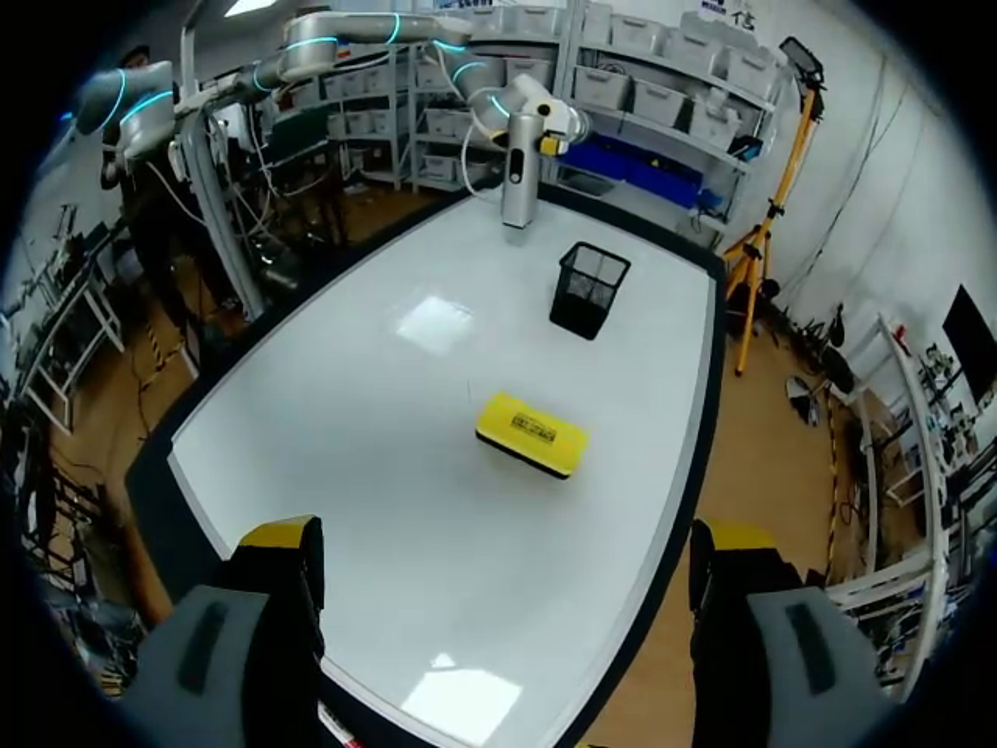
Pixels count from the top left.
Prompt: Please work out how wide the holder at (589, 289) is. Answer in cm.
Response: approximately 7.4 centimeters

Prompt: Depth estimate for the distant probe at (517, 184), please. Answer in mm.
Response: approximately 421 millimeters

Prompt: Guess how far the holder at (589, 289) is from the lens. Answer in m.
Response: approximately 0.379 meters

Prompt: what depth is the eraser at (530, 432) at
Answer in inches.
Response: approximately 12.6 inches

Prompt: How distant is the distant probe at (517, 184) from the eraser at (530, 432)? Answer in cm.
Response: approximately 35.3 centimeters

